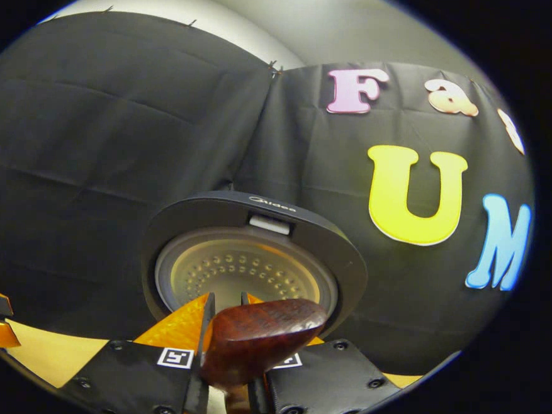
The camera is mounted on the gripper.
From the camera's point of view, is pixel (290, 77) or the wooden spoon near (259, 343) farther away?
Pixel (290, 77), it's more distant.

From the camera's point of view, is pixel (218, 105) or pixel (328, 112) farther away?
Pixel (218, 105), it's more distant.

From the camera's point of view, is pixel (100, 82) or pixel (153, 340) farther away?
Pixel (100, 82), it's more distant.

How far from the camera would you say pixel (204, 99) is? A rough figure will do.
I'd estimate 0.73 m.

